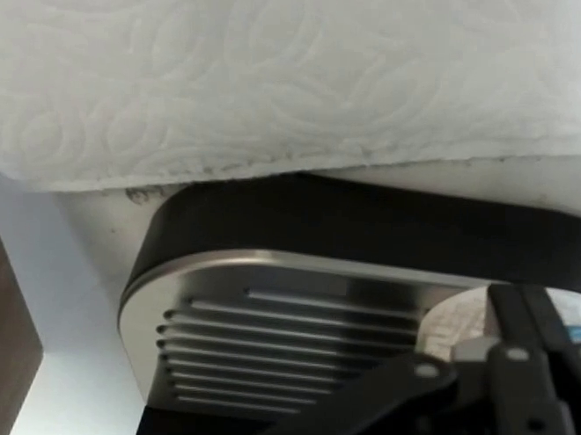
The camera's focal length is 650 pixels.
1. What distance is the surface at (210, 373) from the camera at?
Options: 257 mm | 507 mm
257 mm
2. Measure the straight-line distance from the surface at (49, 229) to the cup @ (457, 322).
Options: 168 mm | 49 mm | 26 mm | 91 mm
168 mm
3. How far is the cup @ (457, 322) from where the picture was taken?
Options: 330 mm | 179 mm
179 mm
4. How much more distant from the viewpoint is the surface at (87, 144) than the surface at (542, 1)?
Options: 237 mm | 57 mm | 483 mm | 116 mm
57 mm
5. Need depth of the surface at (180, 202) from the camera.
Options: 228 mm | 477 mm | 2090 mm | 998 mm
228 mm
